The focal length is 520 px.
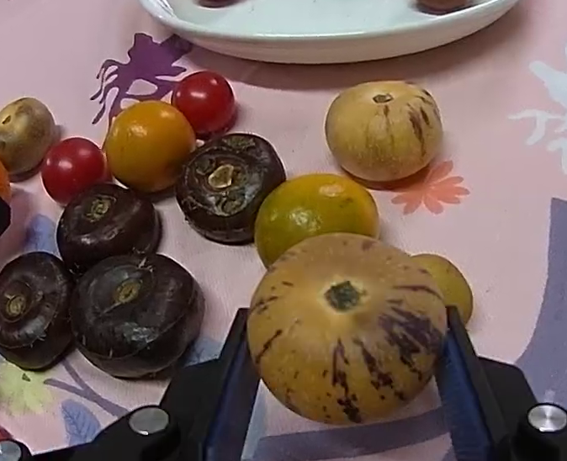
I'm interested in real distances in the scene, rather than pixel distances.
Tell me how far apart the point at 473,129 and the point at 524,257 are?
0.229ft

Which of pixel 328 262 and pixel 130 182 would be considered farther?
pixel 130 182

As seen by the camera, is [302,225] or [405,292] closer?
[405,292]

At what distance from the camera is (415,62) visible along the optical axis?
246 mm

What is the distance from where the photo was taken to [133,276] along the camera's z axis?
0.167 m

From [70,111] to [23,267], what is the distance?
12.2cm

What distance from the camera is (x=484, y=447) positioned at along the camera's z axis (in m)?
0.072

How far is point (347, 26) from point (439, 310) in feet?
0.694

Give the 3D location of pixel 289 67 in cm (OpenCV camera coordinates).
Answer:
(0.2, -8.3, 25.6)

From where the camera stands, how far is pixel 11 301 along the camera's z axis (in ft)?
0.560

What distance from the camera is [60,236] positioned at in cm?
18.9

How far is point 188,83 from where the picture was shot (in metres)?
0.226

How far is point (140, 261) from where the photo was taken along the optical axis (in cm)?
17.2

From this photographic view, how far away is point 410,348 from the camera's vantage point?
0.096 metres

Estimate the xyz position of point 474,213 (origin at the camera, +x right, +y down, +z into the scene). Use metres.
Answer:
(0.071, -0.006, 0.184)

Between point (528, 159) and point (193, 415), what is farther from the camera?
point (528, 159)

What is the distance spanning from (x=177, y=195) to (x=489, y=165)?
125mm

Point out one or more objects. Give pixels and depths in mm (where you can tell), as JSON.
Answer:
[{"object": "yellow striped melon", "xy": [344, 328], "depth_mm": 97}, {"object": "plate", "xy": [274, 29]}]
